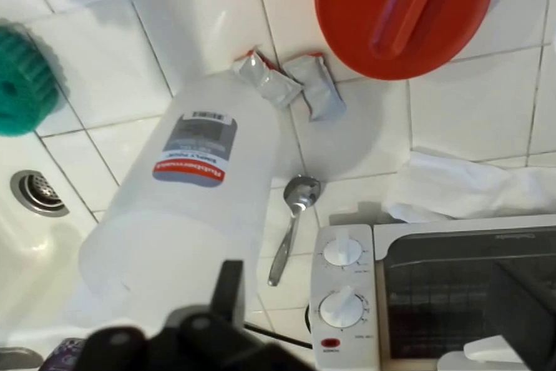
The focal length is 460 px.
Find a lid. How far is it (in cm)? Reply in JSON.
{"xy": [394, 38], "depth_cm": 32.4}
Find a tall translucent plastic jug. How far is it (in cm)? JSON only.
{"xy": [183, 222], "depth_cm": 28.7}
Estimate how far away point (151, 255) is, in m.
0.30
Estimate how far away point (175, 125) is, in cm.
36.8
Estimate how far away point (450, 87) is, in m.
0.42
